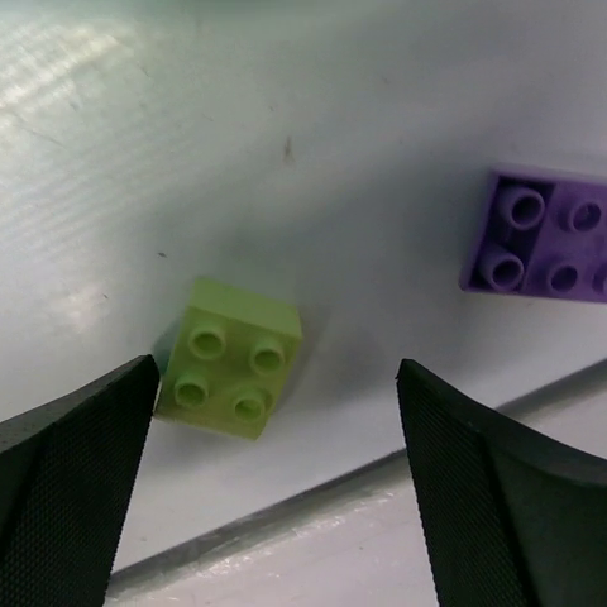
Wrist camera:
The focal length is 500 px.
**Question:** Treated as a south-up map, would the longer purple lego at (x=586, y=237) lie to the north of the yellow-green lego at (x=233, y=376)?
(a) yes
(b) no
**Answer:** (b) no

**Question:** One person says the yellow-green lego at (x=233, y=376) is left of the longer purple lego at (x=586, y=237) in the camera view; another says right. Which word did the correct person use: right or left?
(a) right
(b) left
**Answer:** (b) left

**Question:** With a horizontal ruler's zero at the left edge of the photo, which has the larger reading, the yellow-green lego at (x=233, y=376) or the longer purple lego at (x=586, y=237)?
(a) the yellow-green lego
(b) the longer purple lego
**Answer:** (b) the longer purple lego

